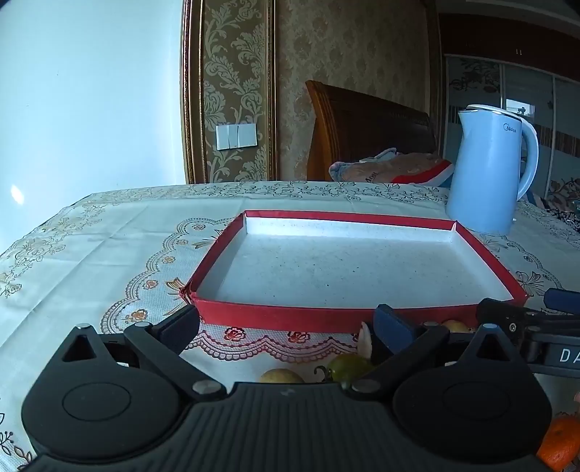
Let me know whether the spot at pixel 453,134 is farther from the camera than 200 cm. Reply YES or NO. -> YES
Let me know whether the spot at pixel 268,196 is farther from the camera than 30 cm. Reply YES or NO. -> YES
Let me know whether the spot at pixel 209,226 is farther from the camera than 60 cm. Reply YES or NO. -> NO
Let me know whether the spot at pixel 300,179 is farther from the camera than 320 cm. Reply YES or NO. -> NO
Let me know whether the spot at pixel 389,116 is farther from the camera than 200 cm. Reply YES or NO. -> NO
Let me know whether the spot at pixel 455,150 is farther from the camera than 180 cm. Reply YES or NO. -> YES
